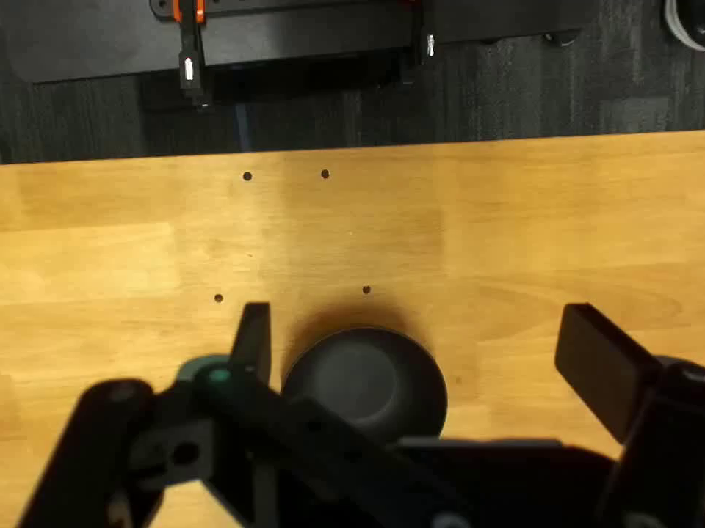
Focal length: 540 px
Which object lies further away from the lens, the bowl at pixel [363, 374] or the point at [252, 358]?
The bowl at pixel [363, 374]

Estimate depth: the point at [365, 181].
56.5 cm

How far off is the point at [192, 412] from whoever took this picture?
10.8 cm

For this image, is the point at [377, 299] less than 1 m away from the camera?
Yes

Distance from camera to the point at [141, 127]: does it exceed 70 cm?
Yes

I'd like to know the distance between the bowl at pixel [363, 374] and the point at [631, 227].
33.3 cm

